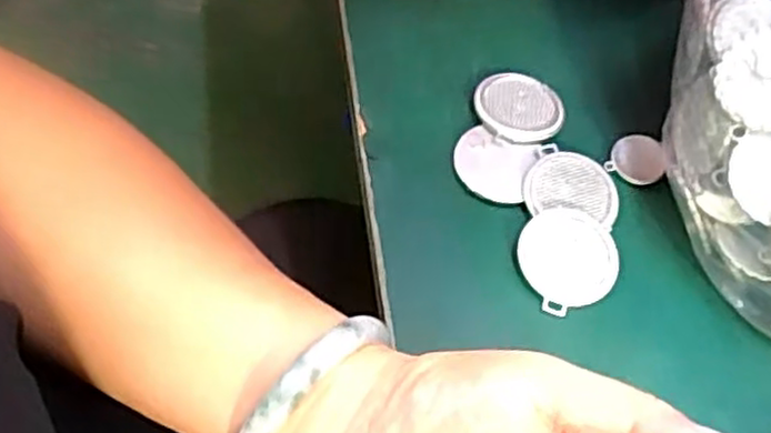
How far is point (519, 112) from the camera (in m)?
0.348
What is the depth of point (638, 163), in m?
0.340
